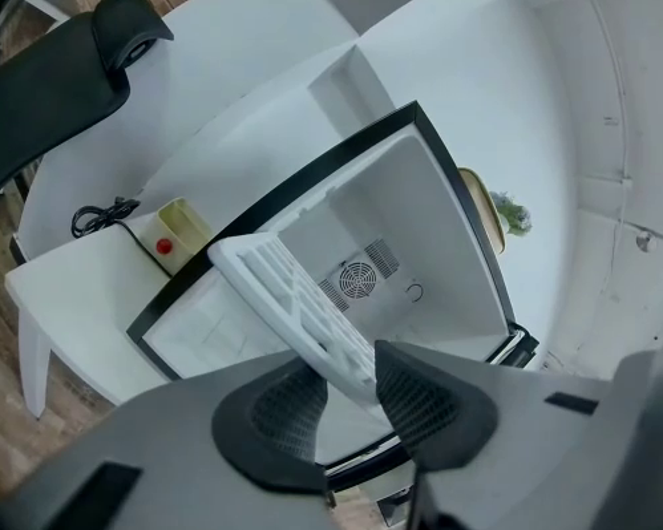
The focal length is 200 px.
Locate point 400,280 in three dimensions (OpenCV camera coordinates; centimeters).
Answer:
(15.5, 3.8, 43.6)

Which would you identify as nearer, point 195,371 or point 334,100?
point 195,371

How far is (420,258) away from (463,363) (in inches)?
12.35

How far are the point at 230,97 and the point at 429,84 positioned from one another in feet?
1.996

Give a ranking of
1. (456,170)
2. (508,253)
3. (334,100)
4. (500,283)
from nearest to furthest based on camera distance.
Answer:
(456,170) → (500,283) → (334,100) → (508,253)

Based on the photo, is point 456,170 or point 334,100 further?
point 334,100

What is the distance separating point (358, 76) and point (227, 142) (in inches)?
18.40

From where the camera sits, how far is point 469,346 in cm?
30.1

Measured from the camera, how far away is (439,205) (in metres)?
0.219

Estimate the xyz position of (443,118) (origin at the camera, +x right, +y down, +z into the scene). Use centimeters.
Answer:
(37.6, -49.7, 51.8)

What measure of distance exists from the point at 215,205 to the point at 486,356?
2.581 feet

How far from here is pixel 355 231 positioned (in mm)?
399

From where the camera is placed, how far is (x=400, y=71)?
42.8 centimetres

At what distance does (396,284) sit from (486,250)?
9.29 inches

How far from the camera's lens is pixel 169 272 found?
35.1 cm

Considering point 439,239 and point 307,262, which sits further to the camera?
point 307,262

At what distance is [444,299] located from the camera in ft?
1.284

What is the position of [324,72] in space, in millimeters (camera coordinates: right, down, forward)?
(-35, -620, 483)

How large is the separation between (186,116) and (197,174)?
0.204 m

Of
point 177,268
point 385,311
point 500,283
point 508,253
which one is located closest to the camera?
point 500,283

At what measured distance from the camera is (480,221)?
0.206 m

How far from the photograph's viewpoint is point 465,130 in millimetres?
551

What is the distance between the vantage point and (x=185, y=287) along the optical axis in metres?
0.187
